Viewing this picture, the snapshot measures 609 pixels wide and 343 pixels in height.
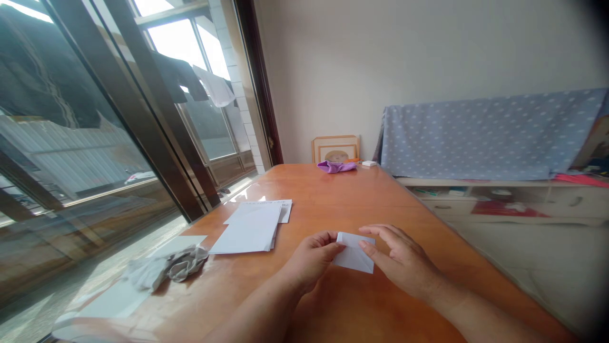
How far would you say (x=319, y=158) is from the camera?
1648 millimetres

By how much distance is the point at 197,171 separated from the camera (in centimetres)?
66.4

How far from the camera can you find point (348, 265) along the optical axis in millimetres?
284

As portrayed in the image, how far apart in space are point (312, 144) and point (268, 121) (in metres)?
0.530

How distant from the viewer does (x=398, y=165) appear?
4.468 ft

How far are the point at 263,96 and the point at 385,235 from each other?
1.453 meters

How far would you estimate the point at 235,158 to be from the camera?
10.687 feet

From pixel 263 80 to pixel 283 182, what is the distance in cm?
108.8

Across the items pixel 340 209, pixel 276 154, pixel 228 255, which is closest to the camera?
pixel 228 255

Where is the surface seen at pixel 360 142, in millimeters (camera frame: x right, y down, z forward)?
(554, -455, 1555)

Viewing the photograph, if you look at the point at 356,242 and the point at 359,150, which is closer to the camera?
the point at 356,242

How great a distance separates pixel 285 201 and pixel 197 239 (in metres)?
0.304

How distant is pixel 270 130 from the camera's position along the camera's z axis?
1.348 meters

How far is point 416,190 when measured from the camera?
1.439 m

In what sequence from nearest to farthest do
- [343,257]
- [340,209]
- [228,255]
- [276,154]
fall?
1. [343,257]
2. [228,255]
3. [340,209]
4. [276,154]

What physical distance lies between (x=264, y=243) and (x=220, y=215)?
0.308 metres

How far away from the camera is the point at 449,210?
1303mm

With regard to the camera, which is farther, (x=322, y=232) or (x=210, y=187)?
(x=210, y=187)

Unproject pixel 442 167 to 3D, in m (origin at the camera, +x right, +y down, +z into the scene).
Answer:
(1.194, -0.096, 1.332)

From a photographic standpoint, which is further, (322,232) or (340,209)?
(340,209)

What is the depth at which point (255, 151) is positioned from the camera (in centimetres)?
154.1

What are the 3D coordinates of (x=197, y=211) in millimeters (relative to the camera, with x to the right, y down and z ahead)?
(-480, 209, 674)

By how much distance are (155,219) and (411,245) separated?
2797 millimetres
